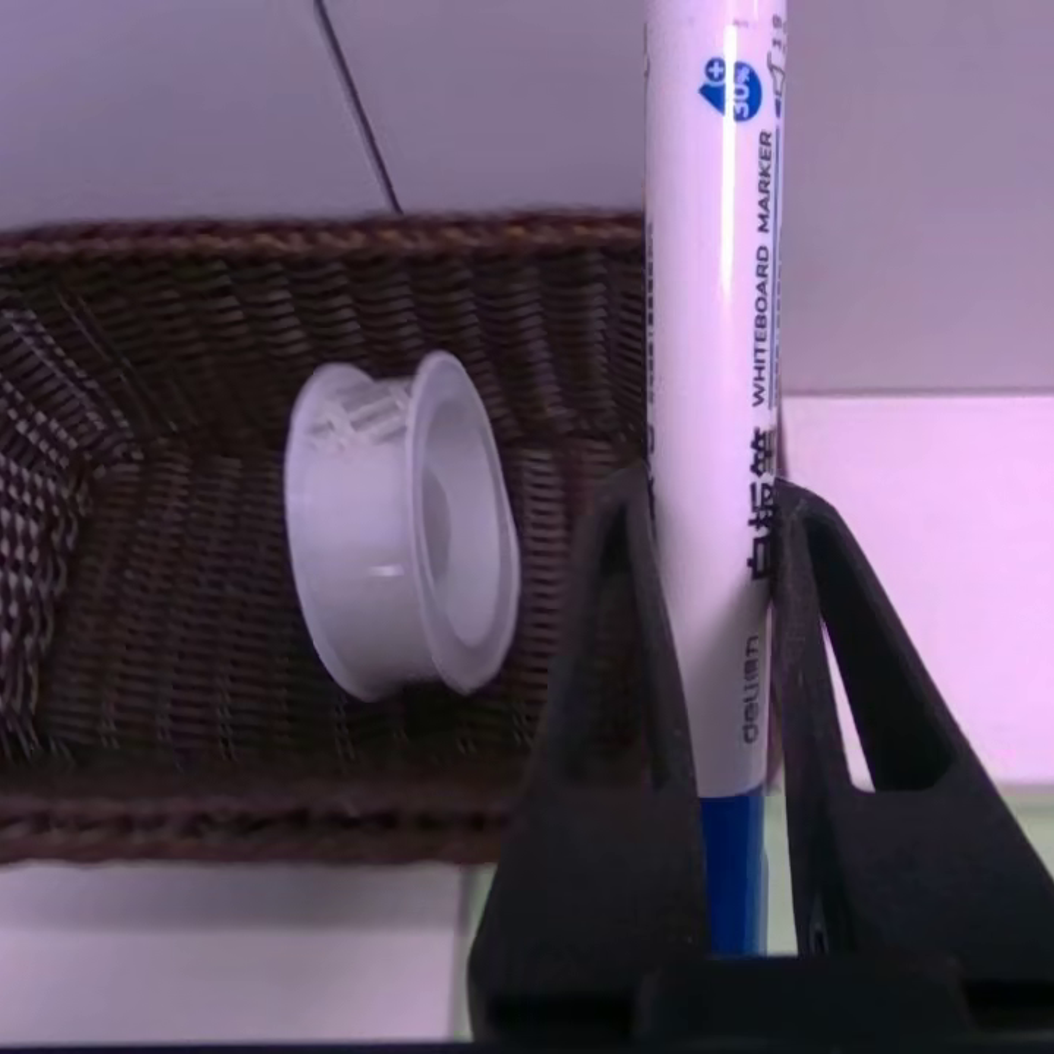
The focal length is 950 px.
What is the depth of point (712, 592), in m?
0.12
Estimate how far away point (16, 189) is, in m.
0.31
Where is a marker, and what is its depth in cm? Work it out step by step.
Pixel: (729, 507)
Opposite edges: (650, 477), (773, 477)
Size in pixels = 773 − 650 = 123 px
Actual size ≈ 1.5 cm
Depth = focal length × actual size ÷ size in pixels = 950 × 1.5 ÷ 123 = 11.6 cm
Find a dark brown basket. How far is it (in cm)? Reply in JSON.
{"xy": [19, 685], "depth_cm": 33.4}
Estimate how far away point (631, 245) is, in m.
0.30
